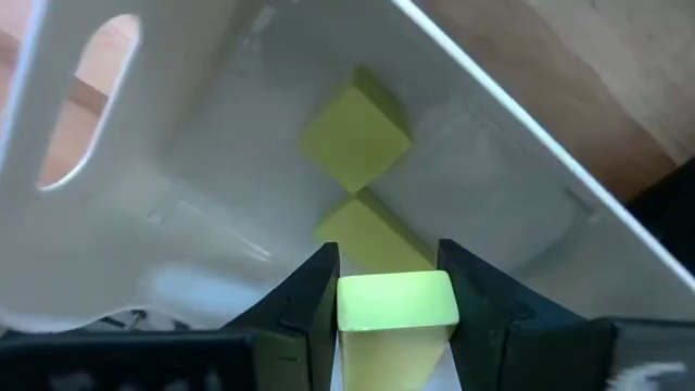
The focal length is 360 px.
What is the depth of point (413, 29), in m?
0.135
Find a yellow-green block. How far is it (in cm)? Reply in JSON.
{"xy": [396, 305], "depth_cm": 8.4}
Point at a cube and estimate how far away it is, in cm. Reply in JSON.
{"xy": [375, 239], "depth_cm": 17.4}
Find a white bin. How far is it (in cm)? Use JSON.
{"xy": [169, 229], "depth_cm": 17.6}
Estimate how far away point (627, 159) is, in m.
0.159
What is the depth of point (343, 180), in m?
0.143
